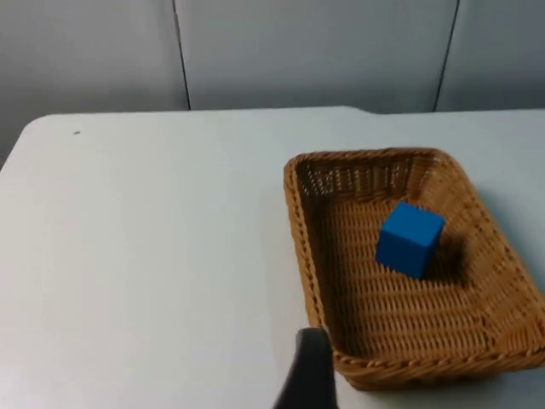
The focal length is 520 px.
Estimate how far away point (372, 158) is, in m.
0.61
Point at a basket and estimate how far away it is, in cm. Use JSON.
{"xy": [306, 247], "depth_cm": 50.0}
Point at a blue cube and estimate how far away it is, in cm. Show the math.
Location: (409, 239)
Opposite edges: (395, 270), (420, 208)
Apparent span = sqrt((420 - 395)^2 + (270 - 208)^2) = 67 px
Real span: about 6.8 cm
Distance from the camera = focal length * real span / apparent span = 520 * 6.8 / 67 = 52.8 cm
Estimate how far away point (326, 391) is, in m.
0.08
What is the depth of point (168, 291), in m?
0.54
